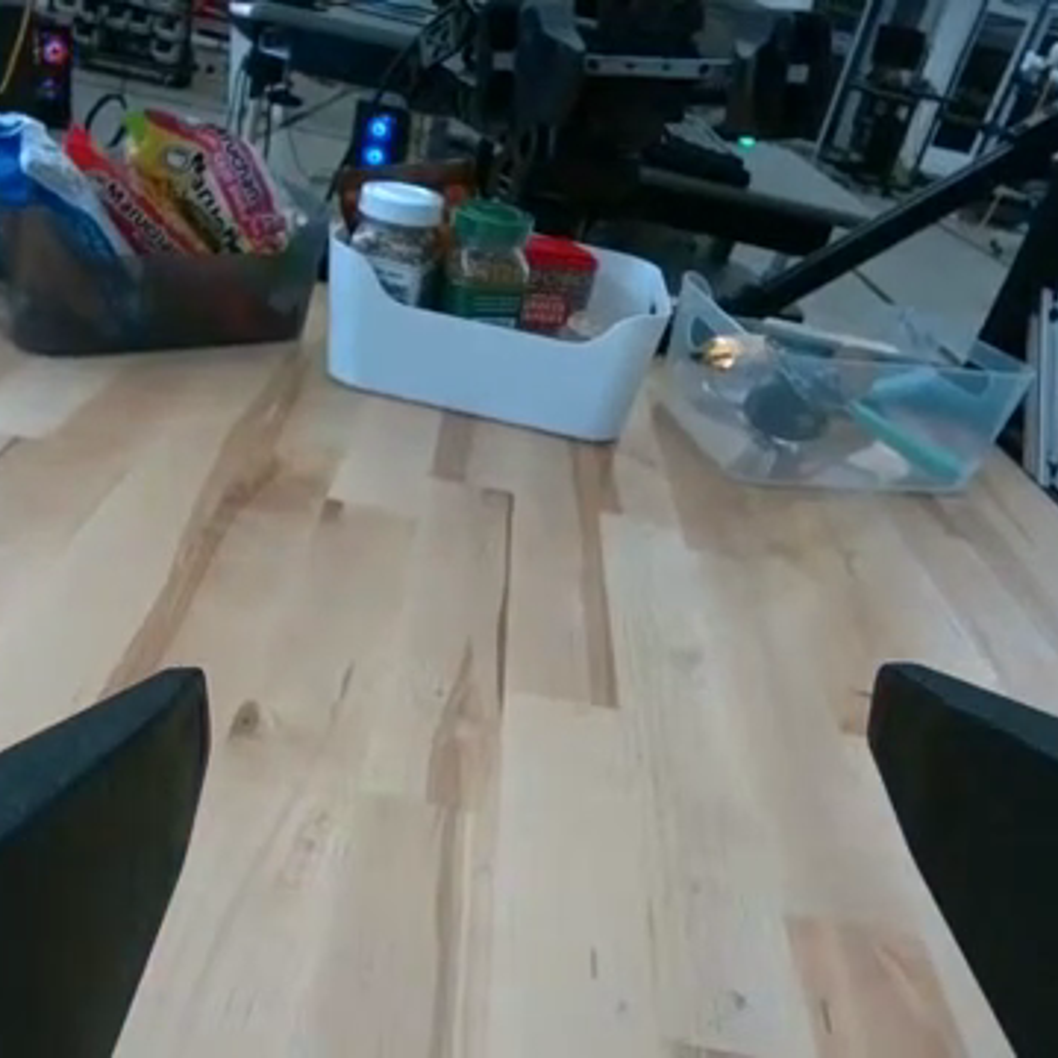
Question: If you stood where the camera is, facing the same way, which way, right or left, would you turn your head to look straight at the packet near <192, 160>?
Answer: left

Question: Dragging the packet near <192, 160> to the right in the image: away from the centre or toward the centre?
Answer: toward the centre

